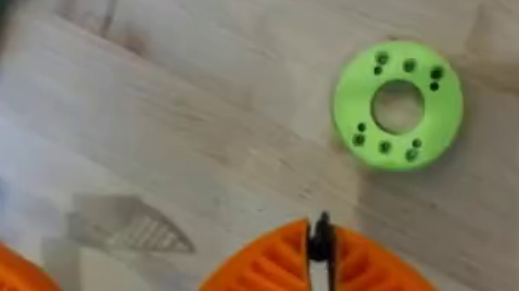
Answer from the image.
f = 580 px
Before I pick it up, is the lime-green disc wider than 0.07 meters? Yes
